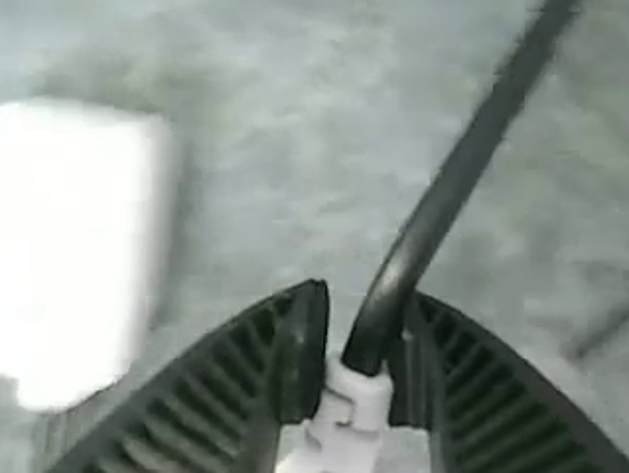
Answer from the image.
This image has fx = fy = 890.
How far from the camera would you say the outlet socket @ (60, 247) is (m)? Tell me briefly. Depth: 0.160 metres.
Find the distance between the point at (93, 298) and the camera. Use m. Tell me briefly. 0.162 metres, roughly.
Distance of the point at (296, 38) from the lens (m)? Tell me briefly. Estimated at 0.166 metres.
How far into the scene is the point at (129, 87), counting from the camera (m)? Tell me briefly. Somewhere near 0.173 metres.
Are the camera and the point at (282, 190) more than 0.3 metres apart? Yes or no? no
what depth is the point at (610, 93) at
Use m. Tell me briefly. Close to 0.162 metres.
